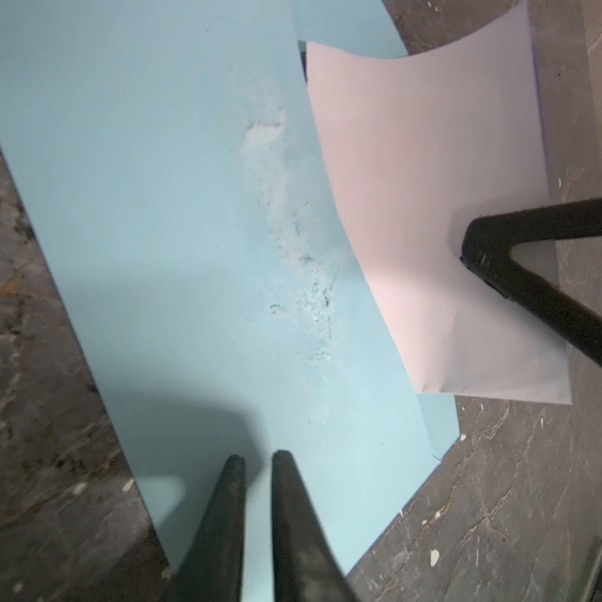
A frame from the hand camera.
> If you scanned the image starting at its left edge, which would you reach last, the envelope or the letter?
The letter.
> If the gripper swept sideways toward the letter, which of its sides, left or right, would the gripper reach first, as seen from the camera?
Left.
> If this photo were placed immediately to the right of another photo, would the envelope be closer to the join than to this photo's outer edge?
Yes.
